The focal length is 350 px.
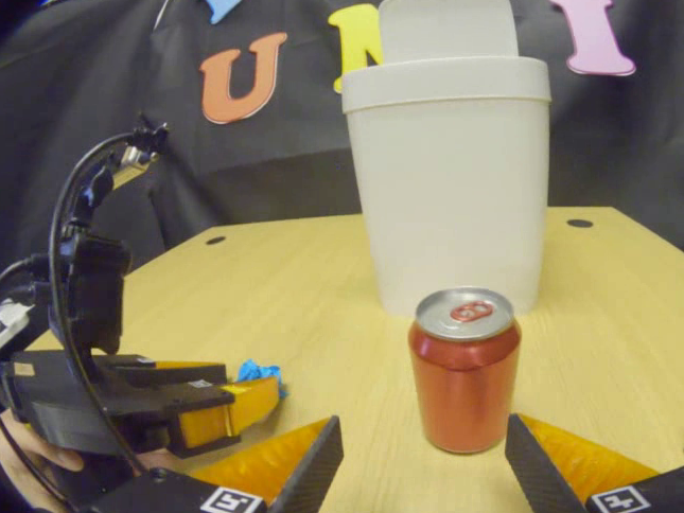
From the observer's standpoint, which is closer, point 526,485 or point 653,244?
point 526,485

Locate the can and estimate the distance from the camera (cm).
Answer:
(465, 369), 16.1 cm

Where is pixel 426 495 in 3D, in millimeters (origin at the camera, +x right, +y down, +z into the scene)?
(44, 178, 164)

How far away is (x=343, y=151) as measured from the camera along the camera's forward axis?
826 millimetres

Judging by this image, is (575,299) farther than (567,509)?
Yes

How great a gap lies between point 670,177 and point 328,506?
0.94m

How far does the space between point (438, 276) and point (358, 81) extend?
24.3cm

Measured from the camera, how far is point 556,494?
63 mm

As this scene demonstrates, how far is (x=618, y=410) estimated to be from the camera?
170 millimetres

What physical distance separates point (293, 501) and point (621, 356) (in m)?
0.31

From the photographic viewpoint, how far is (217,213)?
104.5 cm

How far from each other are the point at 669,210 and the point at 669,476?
34.18 inches

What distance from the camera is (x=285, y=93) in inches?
32.41

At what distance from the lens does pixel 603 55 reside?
45.6 cm

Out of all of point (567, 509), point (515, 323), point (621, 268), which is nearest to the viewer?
point (567, 509)

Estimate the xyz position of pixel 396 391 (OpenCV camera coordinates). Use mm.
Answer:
(42, 133, 270)

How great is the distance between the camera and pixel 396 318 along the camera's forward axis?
1.254 ft

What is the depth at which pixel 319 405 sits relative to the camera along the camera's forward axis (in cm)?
27.1
